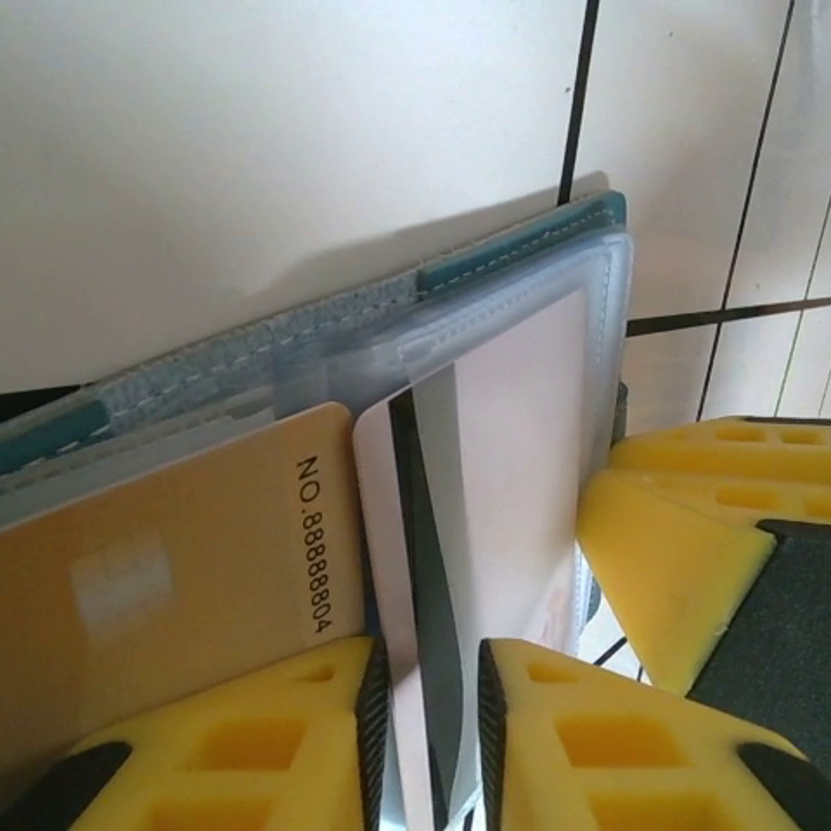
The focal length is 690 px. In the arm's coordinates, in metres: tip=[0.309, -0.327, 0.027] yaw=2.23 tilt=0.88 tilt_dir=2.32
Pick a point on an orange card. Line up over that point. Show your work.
Orange card: pixel (99, 606)
Spot straight below the gripper: (410, 655)
Offset right in the image ≈ -0.036 m
Offset up in the image ≈ 0.027 m
Image right, in the arm's axes = (cos(yaw), sin(yaw)) = (cos(2.23), sin(2.23)) = (-0.612, 0.790)
Image up, in the arm's axes = (-sin(yaw), cos(yaw)) = (-0.790, -0.612)
Move = offset right · image right + offset up · image up = -0.036 · (-0.612, 0.790) + 0.027 · (-0.790, -0.612) = (0.001, -0.045) m
Target = tip + move = (0.309, -0.327) + (0.001, -0.045) = (0.310, -0.372) m
Distance to move = √(0.001² + (-0.045)²) = 0.045 m
Already lined up (within 0.02 m)? 0.045 ≥ 0.02, so no
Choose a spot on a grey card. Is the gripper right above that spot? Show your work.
Grey card: pixel (504, 450)
Spot straight below the gripper: (410, 655)
Offset right in the image ≈ 0.027 m
Offset up in the image ≈ 0.021 m
Image right, in the arm's axes = (cos(yaw), sin(yaw)) = (cos(2.23), sin(2.23)) = (-0.612, 0.790)
Image up, in the arm's axes = (-sin(yaw), cos(yaw)) = (-0.790, -0.612)
Move = offset right · image right + offset up · image up = 0.027 · (-0.612, 0.790) + 0.021 · (-0.790, -0.612) = (-0.033, 0.008) m
Target = tip + move = (0.309, -0.327) + (-0.033, 0.008) = (0.276, -0.319) m
Distance to move = √((-0.033)² + 0.008²) = 0.034 m
Lined up (within 0.02 m)? 0.034 ≥ 0.02, so no
